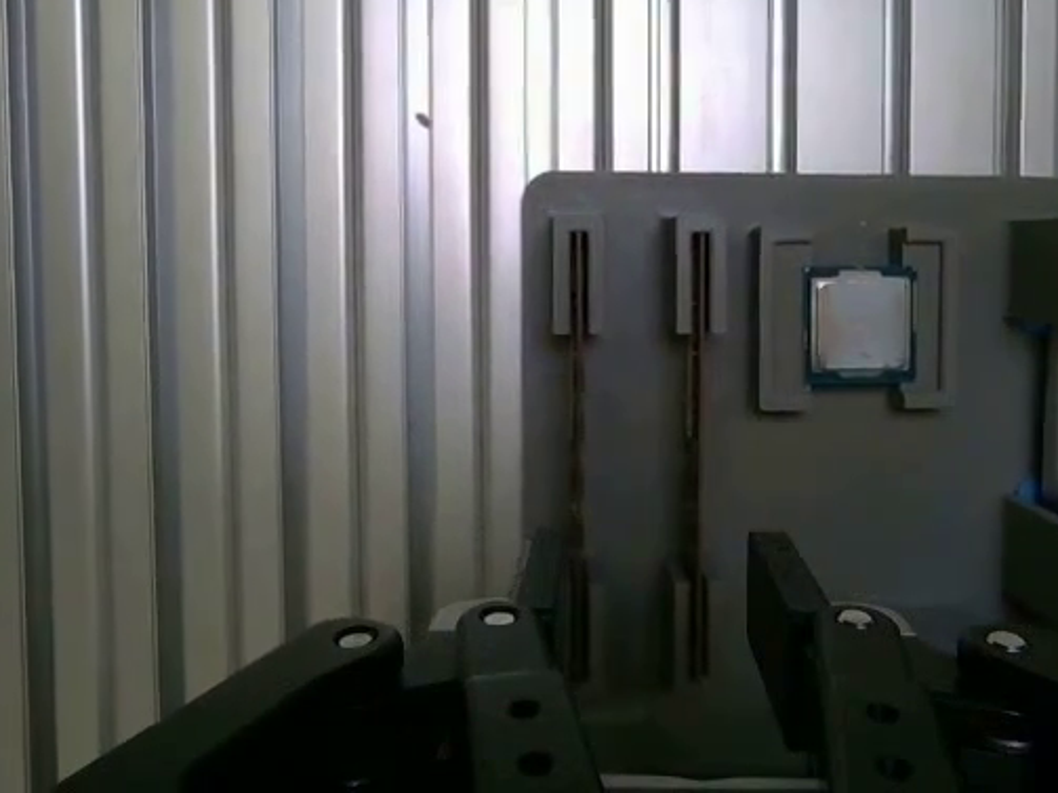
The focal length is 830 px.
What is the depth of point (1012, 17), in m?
0.280
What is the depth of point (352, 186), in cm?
26.2
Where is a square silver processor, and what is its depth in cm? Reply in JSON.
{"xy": [861, 310], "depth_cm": 25.9}
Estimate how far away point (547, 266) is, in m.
0.260
